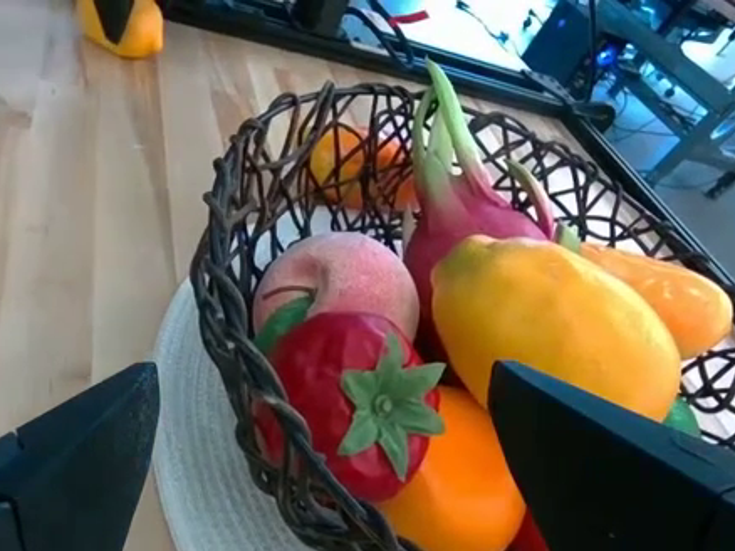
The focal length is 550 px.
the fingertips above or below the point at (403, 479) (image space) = Above.
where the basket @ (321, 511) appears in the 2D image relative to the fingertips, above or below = Below.
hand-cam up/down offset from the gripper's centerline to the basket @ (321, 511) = 2.4 inches down.
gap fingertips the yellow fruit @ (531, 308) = 5.0 inches.
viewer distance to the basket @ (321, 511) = 6.6 inches.
